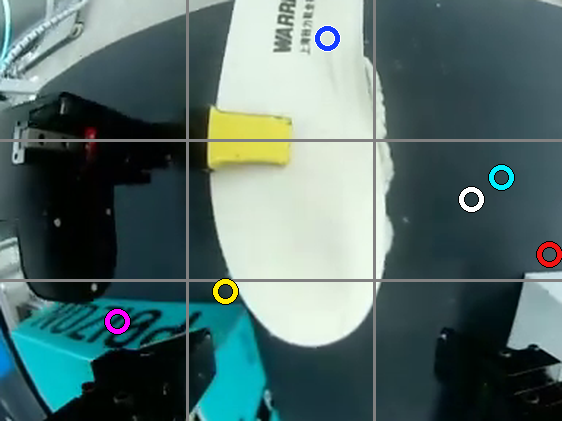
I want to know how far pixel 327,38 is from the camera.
5.3 inches

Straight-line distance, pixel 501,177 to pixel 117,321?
20.2 inches

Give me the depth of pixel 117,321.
14.1 inches

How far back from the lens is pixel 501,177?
11.1 inches

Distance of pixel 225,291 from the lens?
15.2 inches

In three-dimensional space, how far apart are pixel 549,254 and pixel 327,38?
14.6 inches

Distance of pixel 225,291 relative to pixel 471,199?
12.6 inches

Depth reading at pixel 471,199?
11.6 inches

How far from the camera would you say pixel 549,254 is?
10.9 inches

